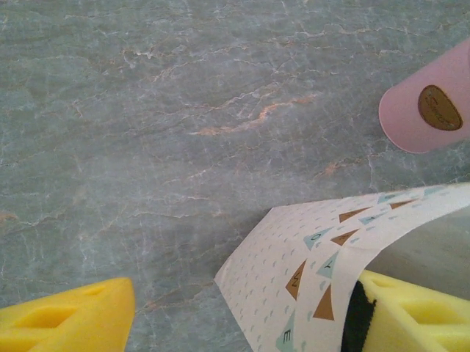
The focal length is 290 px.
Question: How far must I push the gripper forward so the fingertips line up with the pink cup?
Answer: That'd be 10.6 in.

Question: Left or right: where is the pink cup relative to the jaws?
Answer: For the pink cup, it's right.

